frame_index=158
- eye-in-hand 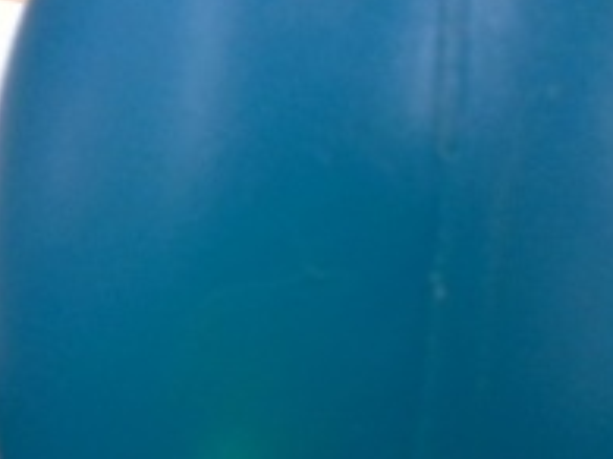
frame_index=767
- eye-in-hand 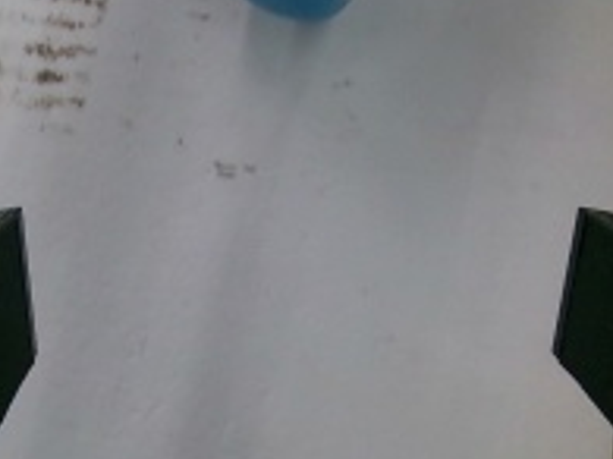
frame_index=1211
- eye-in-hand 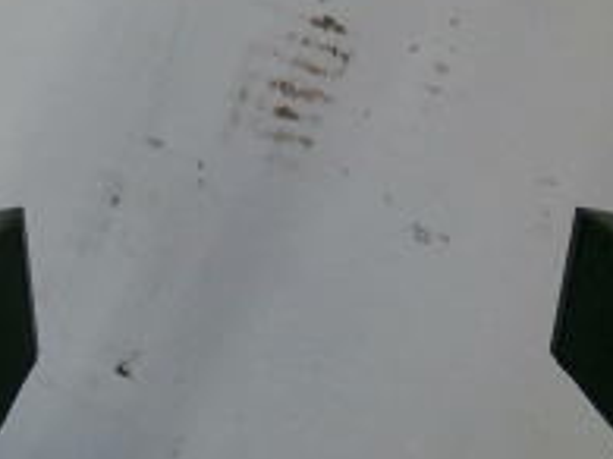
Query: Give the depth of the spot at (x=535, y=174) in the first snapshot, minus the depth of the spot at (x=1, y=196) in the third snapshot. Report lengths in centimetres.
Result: -24.8
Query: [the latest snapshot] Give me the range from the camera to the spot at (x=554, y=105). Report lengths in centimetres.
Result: 31.5
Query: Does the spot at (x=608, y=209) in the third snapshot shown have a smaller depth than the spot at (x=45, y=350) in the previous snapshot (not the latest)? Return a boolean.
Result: False
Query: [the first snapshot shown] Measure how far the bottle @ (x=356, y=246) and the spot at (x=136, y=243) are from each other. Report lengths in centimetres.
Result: 1.7
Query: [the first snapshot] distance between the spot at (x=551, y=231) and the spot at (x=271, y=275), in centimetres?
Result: 2.1
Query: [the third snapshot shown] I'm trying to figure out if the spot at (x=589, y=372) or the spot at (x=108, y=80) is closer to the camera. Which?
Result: spot at (x=589, y=372)
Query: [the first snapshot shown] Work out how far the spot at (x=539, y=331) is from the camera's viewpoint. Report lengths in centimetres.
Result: 5.4
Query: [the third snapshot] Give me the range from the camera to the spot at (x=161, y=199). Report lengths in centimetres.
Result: 30.4
